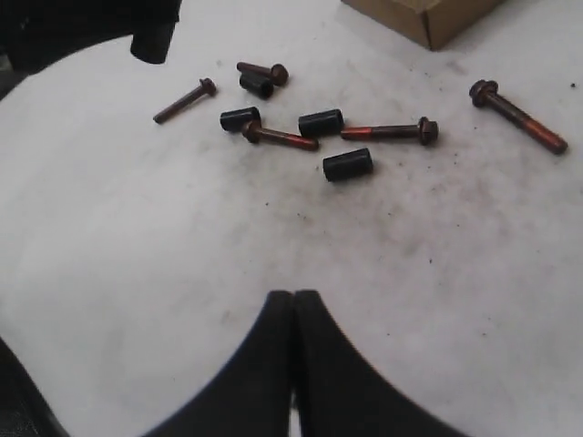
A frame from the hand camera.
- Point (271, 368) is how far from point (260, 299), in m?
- about 0.227 metres
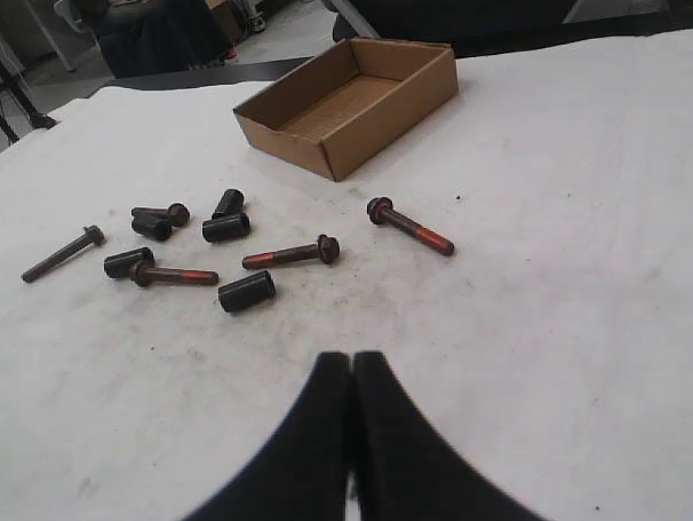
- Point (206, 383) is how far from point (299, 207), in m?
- about 0.161 metres
